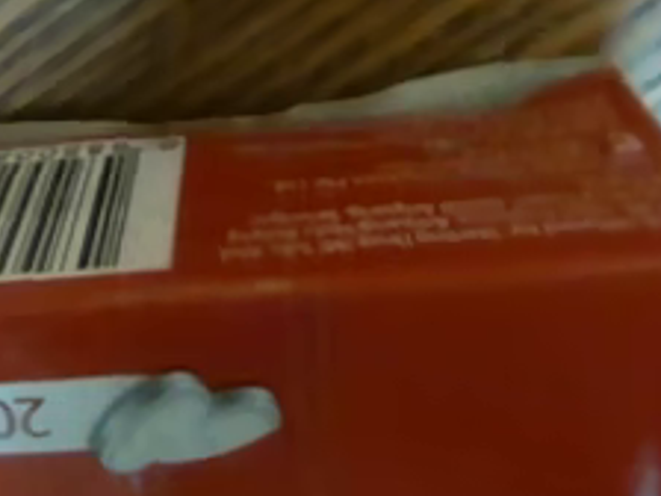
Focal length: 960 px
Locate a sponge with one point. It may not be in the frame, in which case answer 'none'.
none

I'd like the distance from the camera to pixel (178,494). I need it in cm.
~6.6 cm

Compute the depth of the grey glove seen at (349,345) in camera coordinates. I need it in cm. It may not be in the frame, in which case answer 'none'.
none

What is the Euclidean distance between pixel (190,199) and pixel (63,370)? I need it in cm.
~1.5 cm

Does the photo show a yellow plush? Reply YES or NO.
NO

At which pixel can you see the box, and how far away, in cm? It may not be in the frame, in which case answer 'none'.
(222,343), 6.0 cm

